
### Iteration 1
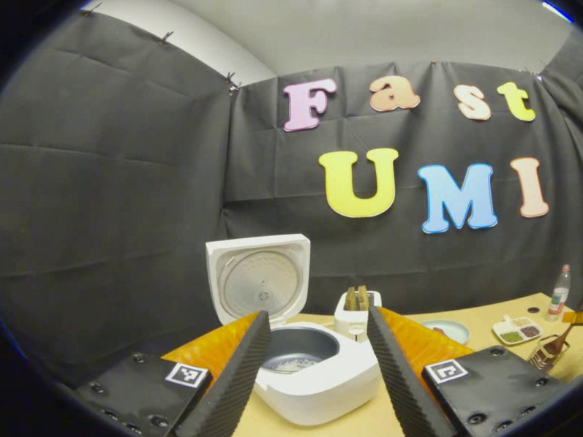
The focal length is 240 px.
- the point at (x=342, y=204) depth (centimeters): 102.4

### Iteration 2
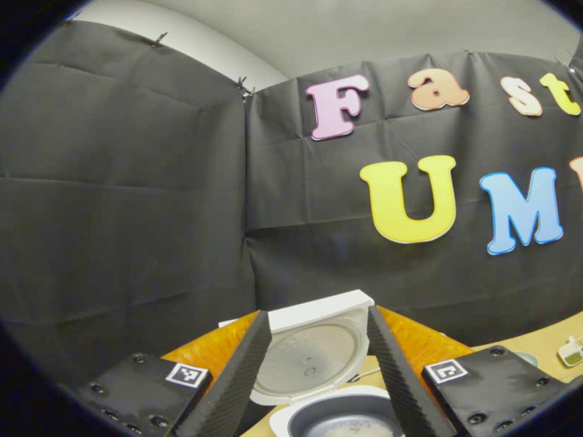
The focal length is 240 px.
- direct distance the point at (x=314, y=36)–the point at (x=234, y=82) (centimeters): 159.7
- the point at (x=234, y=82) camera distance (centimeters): 121.7

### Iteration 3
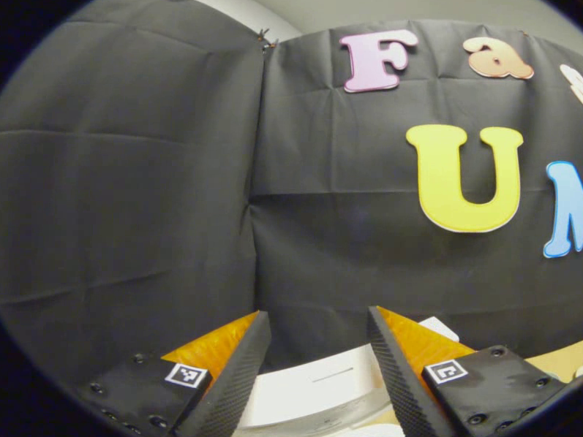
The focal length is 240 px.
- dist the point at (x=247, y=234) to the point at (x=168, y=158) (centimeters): 42.5
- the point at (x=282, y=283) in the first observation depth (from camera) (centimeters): 60.6
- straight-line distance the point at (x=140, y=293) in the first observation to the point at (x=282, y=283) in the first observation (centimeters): 63.9
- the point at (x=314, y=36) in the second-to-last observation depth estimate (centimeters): 185.5
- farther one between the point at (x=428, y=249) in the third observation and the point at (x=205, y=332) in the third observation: point at (x=205, y=332) in the third observation
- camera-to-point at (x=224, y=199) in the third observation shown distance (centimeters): 77.9
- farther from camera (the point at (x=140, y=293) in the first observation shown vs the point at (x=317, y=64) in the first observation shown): point at (x=317, y=64) in the first observation shown
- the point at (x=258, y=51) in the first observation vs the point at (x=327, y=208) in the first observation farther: point at (x=258, y=51) in the first observation
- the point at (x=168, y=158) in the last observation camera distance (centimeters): 60.2
